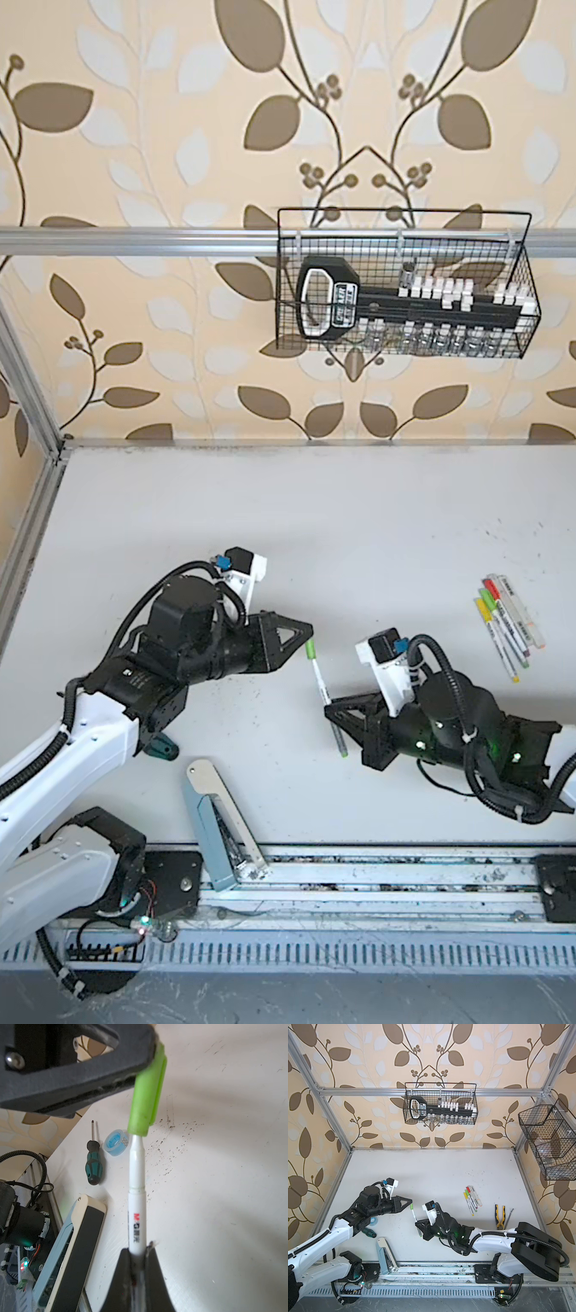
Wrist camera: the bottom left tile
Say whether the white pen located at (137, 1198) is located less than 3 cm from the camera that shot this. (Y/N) N
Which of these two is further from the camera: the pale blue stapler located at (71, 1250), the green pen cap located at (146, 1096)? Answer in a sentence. That's the pale blue stapler.
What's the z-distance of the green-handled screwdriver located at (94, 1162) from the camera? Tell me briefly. 31.5 cm, roughly.
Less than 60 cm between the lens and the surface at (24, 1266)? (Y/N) Y
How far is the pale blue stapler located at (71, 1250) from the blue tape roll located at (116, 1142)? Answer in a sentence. I'd say 20.4 cm.
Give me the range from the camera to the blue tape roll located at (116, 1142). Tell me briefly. Maybe 34.8 cm.
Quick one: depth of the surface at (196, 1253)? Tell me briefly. Looks like 18.3 cm.
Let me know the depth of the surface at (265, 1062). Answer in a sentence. Its depth is about 24.8 cm.
